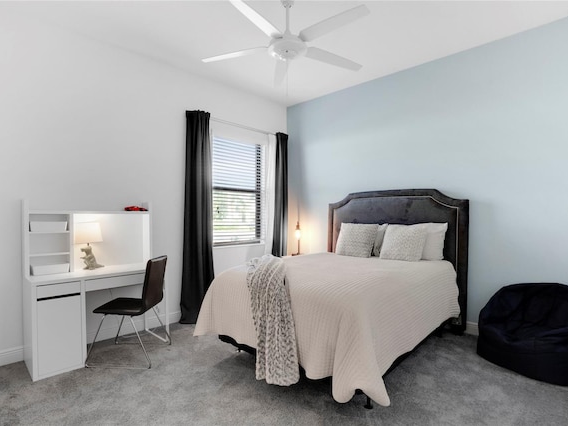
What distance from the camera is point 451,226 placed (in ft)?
10.9

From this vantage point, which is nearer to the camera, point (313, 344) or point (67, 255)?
point (313, 344)

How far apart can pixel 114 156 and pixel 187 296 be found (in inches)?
65.2

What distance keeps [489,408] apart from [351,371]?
38.1 inches

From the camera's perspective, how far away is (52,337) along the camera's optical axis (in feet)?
8.11

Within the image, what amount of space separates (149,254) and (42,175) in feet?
3.69

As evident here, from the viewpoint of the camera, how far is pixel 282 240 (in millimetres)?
4731

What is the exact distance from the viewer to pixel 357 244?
357 cm

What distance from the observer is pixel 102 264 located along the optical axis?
126 inches

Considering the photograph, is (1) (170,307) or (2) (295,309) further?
(1) (170,307)

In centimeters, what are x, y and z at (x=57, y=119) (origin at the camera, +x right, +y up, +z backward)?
(-198, 82, -292)

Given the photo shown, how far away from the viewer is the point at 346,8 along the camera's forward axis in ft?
8.56

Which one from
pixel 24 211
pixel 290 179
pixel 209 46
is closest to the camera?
pixel 24 211

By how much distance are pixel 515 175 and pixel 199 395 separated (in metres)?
3.21

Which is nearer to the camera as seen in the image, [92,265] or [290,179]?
[92,265]

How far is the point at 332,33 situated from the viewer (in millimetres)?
2986

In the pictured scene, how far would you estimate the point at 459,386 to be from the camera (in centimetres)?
224

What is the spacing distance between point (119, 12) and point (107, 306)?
2.39 m

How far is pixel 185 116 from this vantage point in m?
3.78

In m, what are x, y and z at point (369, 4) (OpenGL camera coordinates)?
(0.67, 1.62, -2.57)

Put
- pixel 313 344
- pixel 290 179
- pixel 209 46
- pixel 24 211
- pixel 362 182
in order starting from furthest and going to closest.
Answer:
pixel 290 179
pixel 362 182
pixel 209 46
pixel 24 211
pixel 313 344

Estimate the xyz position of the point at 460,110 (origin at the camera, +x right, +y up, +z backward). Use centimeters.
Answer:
(180, 105, -336)

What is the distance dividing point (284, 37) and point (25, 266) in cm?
264
